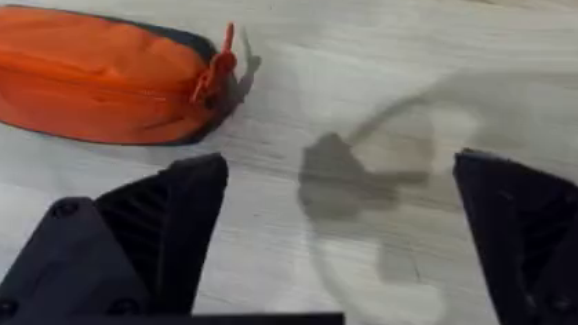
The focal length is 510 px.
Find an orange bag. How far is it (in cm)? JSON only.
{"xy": [80, 76], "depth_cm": 26.8}
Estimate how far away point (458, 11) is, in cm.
32.4
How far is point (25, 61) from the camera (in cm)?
26.8
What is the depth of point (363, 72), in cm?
33.5
